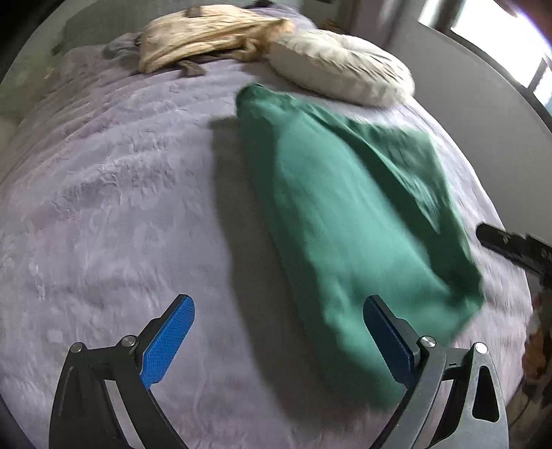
(1) Please tell me whether the surface at column 337, row 261 or the surface at column 149, row 72 is farther from the camera.
Solution: the surface at column 149, row 72
(2) Are the camera and the surface at column 387, row 221 separated by more than 300 mm? Return a boolean.
Solution: false
(3) whether the surface at column 334, row 300 is farther from the viewer than the surface at column 171, row 106
Return a boolean.
Solution: false
(4) Report the depth value at the surface at column 362, row 106.
Solution: 363 mm
(5) Guess how far the surface at column 264, row 300 is from the lens.
Solution: 179 mm
(6) What is the direct line distance between the surface at column 387, row 221 and the surface at column 337, row 261?
Solution: 82 mm
